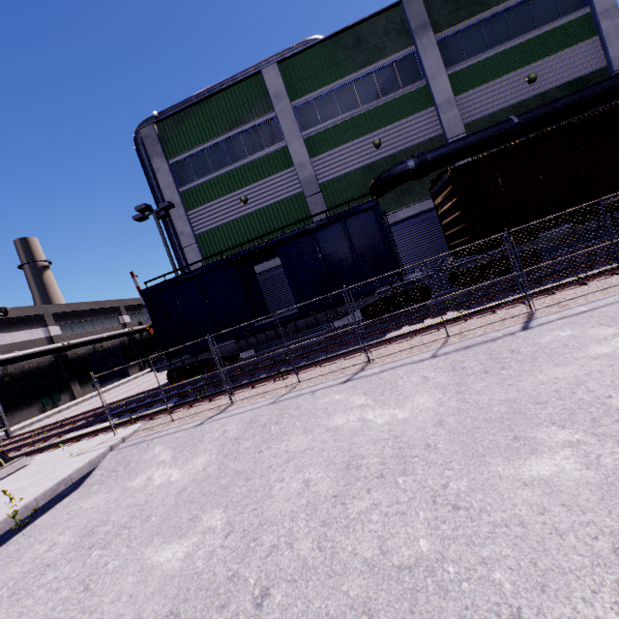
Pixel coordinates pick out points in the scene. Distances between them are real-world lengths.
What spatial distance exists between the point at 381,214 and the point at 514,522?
1111 centimetres

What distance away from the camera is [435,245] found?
17.2 meters

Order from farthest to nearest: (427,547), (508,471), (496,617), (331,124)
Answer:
(331,124) > (508,471) > (427,547) > (496,617)

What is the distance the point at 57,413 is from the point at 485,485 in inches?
1380

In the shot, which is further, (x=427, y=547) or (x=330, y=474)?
(x=330, y=474)

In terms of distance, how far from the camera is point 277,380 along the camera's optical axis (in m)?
9.71

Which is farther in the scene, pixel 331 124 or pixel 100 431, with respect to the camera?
pixel 331 124

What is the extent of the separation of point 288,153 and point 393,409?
53.3ft

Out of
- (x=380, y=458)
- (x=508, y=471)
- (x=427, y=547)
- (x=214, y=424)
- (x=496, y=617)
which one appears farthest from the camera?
(x=214, y=424)

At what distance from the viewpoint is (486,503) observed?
3.13 meters

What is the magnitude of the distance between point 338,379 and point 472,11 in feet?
66.1

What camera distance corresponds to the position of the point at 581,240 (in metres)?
16.2

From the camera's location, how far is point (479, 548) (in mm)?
2695

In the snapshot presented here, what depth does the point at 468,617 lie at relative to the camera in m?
2.23

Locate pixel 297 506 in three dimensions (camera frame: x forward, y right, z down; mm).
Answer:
(4102, -160, 2608)

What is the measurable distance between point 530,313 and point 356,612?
752 cm

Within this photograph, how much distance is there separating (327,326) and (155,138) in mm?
15157

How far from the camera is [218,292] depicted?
13555mm

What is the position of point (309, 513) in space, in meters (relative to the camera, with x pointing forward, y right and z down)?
(3.89, -0.01, 2.56)

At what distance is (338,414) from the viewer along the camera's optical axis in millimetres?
6184

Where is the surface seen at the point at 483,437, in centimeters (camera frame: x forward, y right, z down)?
(416, 234, 172)

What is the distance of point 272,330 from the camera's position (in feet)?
44.4

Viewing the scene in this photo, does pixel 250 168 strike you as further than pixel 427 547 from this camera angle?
Yes
